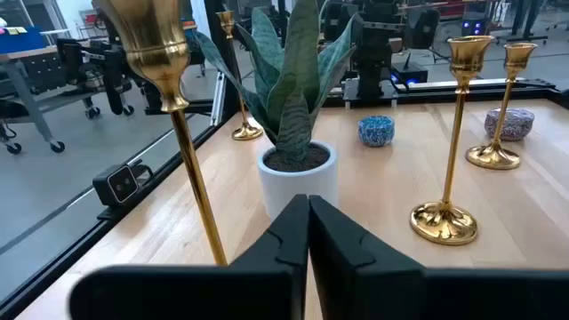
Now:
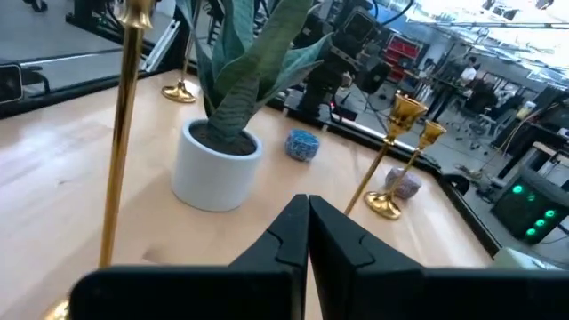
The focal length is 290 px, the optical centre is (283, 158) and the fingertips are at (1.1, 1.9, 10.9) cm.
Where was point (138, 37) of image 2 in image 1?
[180, 115]
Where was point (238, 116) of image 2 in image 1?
[300, 133]
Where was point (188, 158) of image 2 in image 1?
[272, 188]
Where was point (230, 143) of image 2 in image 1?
[303, 159]
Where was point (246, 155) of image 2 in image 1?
[322, 164]
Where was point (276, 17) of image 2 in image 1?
[293, 31]
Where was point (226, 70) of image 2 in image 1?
[271, 98]
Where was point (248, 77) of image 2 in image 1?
[293, 95]
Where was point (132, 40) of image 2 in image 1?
[179, 120]
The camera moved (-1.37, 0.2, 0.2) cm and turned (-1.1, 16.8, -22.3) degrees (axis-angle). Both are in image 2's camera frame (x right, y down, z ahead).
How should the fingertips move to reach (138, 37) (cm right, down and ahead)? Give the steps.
In image 1: (180, 115)
Lens distortion: small
With the camera's turn undone = (180, 115) rotated by (1.1, -16.8, 22.3) degrees = (103, 42)
Shift in x = 103 − 138 = -35 px
Pixels from centre = 103 − 283 = -180 px
Depth = (focal length × move right − pixels from centre × move ahead) / shift = (290 × (-1.37) − (-180) × 0.2) / (-35) = (-397.3 − (-36)) / (-35) = -361.3 / (-35) = 10.3 cm
Right of the camera = (x − centre x) × depth / focal length = (138 − 283) × 10.3 / 290 = -5.2 cm
Down from the camera = (y − centre y) × depth / focal length = (37 − 158) × 10.3 / 290 = -4.3 cm
Offset = (right, down, depth) − fingertips = (-5.2, -4.3, 10.3) − (1.1, 1.9, 10.9) = (-6.3, -6.2, -0.6) cm
If I closed now, would that point be between the fingertips? no
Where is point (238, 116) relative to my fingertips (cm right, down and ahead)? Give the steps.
In image 1: (300, 133)
Lens distortion: small, but the parallax is too slight for a reliable depth
Depth by eye ≈ 29.5 cm
Right of the camera = (x − centre x) × depth / focal length = (238 − 283) × 29.5 / 290 = -4.6 cm
Down from the camera = (y − centre y) × depth / focal length = (116 − 158) × 29.5 / 290 = -4.3 cm
Offset = (right, down, depth) − fingertips = (-4.6, -4.3, 29.5) − (1.1, 1.9, 10.9) = (-5.7, -6.2, 18.6) cm
If I closed now, would that point be between the fingertips? no
